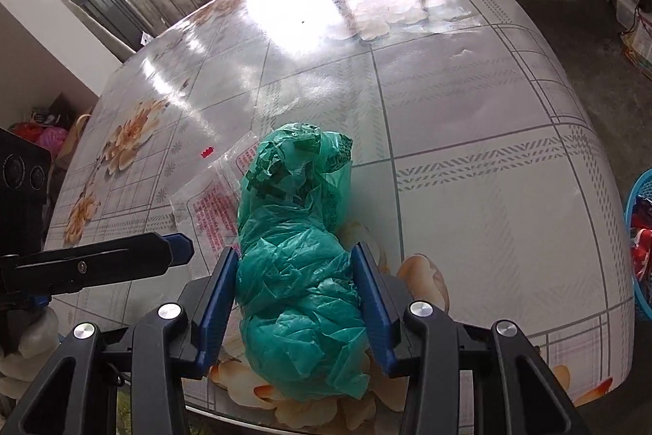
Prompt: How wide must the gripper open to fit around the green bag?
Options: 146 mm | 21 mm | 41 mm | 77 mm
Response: 41 mm

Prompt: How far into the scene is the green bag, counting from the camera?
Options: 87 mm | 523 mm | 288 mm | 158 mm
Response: 87 mm

